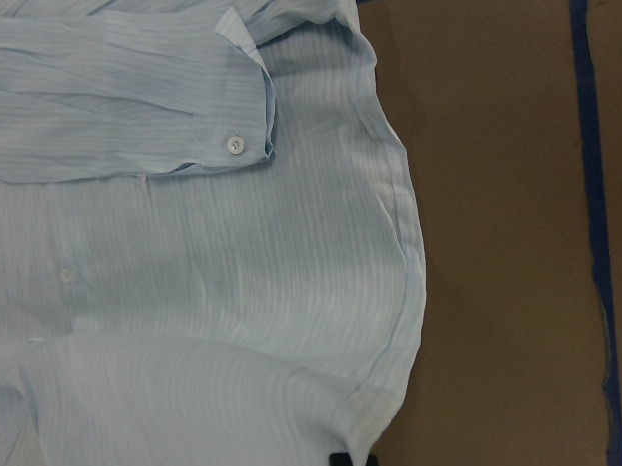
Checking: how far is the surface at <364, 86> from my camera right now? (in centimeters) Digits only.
28.8
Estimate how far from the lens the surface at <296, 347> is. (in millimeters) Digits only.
328
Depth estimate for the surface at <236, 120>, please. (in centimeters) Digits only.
32.6
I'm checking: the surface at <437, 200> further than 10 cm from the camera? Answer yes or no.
yes
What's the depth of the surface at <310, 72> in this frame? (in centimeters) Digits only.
30.6
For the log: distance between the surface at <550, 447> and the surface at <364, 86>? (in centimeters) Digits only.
25.0
